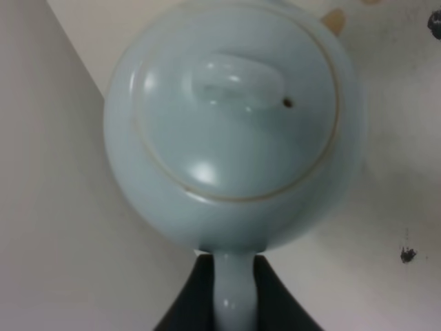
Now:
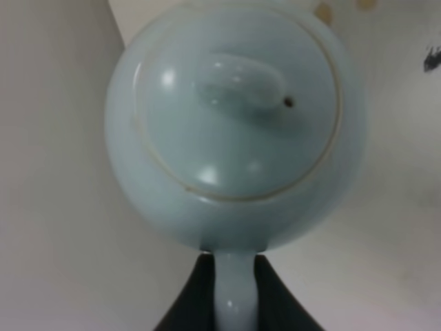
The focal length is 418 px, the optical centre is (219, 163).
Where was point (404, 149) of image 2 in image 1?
[408, 313]
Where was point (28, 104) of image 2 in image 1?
[111, 276]
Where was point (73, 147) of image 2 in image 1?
[149, 301]
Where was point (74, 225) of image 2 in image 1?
out of view
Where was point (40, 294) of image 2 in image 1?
out of view
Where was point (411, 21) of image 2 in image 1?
[383, 227]
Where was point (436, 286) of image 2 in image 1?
out of view
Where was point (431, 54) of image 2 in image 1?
[404, 250]
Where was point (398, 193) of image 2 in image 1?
out of view
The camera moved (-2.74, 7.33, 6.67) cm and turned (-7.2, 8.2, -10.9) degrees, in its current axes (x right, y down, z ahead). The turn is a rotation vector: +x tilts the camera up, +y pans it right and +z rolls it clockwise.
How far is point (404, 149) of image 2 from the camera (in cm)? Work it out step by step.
In image 1: (408, 313)
Lens distortion: small
Without the rotation = (408, 313) rotated by (7.2, -8.2, 10.9) degrees = (311, 275)
Parallax in y = 275 - 149 = 126 px
Pixels from centre = 275 - 163 = 112 px
Depth = (focal length × move down - pixels from centre × move ahead) / parallax = (418 × 7.33 - 112 × 6.67) / 126 = (3063.94 - 747.04) / 126 = 2316.9 / 126 = 18.4 cm
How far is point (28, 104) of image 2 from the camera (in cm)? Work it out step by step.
In image 1: (111, 276)
Lens distortion: small
Without the rotation = (111, 276) rotated by (7.2, -8.2, 10.9) degrees = (32, 197)
Parallax in y = 197 - 104 = 93 px
Pixels from centre = 197 - 163 = 34 px
Depth = (focal length × move down - pixels from centre × move ahead) / parallax = (418 × 7.33 - 34 × 6.67) / 93 = (3063.94 - 226.78) / 93 = 2837.16 / 93 = 30.5 cm
